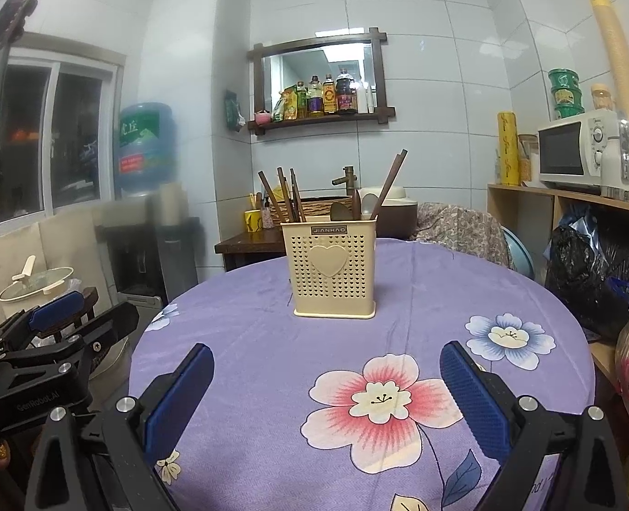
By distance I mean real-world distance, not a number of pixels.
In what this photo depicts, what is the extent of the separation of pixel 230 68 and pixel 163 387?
149.9 centimetres

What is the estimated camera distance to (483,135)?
1177 mm

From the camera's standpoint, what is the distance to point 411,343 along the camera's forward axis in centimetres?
34.2

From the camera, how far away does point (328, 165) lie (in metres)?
1.40

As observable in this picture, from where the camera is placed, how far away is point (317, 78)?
4.048 feet

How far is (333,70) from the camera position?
4.153ft

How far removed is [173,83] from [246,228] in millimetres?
845

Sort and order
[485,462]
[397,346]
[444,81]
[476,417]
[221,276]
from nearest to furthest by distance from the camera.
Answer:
[476,417]
[485,462]
[397,346]
[221,276]
[444,81]

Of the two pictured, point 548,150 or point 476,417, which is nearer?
point 476,417

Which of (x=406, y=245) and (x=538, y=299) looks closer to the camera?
(x=538, y=299)

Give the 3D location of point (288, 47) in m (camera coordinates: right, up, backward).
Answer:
(-0.157, 1.129, -1.225)

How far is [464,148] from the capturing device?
1223 mm

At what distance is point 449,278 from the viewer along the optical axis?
532 millimetres

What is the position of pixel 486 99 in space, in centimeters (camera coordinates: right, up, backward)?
(89.4, 83.7, -111.7)

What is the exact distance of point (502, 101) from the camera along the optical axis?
1.09 m

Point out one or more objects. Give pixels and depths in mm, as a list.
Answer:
- table (244, 317): 454 mm

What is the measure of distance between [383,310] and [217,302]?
0.31 m

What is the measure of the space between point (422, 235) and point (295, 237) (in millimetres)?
714
